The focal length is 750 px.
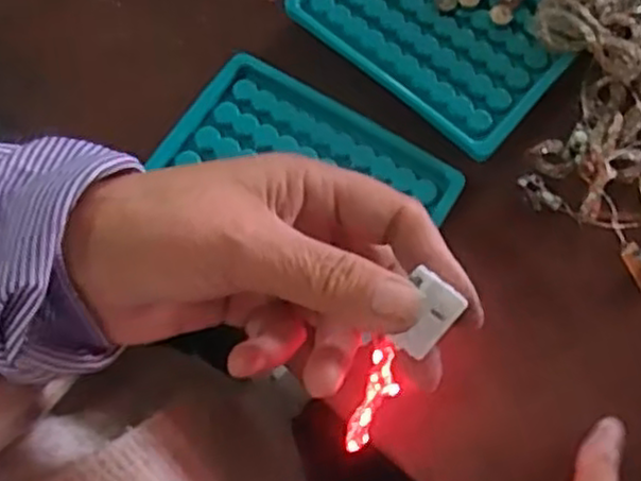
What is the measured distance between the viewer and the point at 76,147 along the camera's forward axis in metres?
0.27

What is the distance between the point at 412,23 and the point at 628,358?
194mm

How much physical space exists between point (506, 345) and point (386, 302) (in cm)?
11.3

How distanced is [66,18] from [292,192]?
0.22m

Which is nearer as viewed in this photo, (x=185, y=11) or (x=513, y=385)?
(x=513, y=385)

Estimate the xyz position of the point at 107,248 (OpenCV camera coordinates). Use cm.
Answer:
(-6.8, 0.2, 24.8)

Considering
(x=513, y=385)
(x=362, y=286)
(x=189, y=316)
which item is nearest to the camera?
(x=362, y=286)

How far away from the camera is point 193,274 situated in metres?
0.25

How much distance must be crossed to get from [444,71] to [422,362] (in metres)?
0.17

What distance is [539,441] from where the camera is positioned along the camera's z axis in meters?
0.32

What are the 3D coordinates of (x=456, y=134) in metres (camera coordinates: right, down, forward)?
(0.066, -0.051, 0.355)

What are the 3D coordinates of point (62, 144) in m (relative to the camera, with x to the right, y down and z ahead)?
(-0.090, -0.034, 0.267)

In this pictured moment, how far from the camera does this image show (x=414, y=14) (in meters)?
0.38

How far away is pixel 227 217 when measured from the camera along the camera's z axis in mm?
246

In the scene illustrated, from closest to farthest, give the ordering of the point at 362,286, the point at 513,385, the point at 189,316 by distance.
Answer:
1. the point at 362,286
2. the point at 189,316
3. the point at 513,385

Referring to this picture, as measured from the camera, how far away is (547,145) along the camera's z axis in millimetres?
350

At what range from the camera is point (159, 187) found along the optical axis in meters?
0.26

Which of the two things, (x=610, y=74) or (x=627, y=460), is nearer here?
(x=627, y=460)

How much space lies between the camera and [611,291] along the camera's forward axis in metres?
0.34

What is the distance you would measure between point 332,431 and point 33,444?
0.19 m

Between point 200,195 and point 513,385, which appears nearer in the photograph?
point 200,195

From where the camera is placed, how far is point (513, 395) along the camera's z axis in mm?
327

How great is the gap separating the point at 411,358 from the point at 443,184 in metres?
0.11
